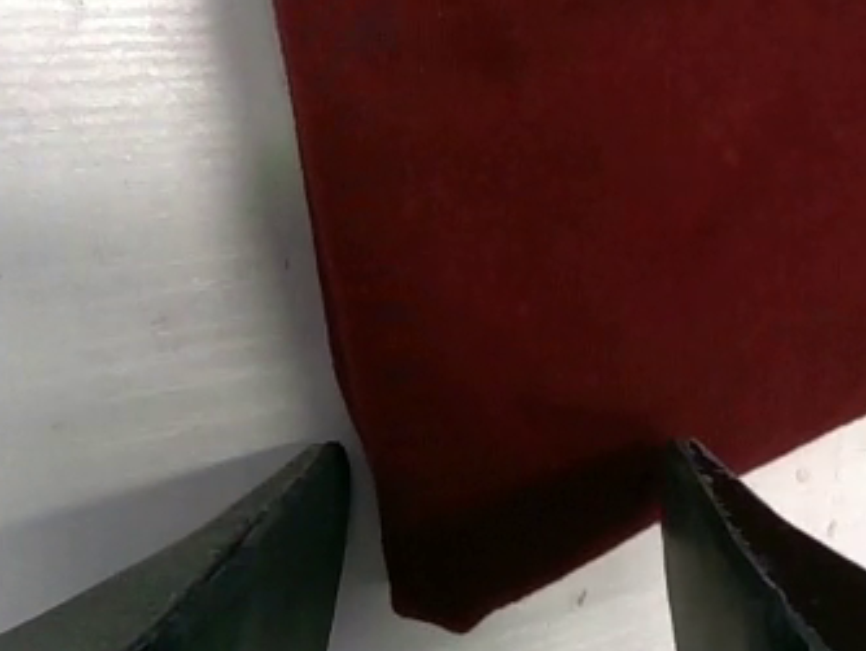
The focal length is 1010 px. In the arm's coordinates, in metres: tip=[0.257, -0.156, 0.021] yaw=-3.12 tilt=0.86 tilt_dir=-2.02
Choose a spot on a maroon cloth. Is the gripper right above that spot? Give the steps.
Maroon cloth: pixel (776, 27)
Spot straight below the gripper: (487, 446)
Error right in the image ≈ 0.056 m
Error up in the image ≈ 0.068 m
Image right, in the arm's axes = (cos(yaw), sin(yaw)) = (cos(-3.12), sin(-3.12)) = (-1.000, -0.022)
Image up, in the arm's axes = (-sin(yaw), cos(yaw)) = (0.022, -1.000)
Move = error right × image right + error up × image up = 0.056 × (-1.000, -0.022) + 0.068 × (0.022, -1.000) = (-0.055, -0.069) m
Goal = tip + move = (0.257, -0.156) + (-0.055, -0.069) = (0.202, -0.225) m
Length of the move = √((-0.055)² + (-0.069)²) = 0.088 m
Lined up (within 0.02 m)? 0.088 ≥ 0.02, so no
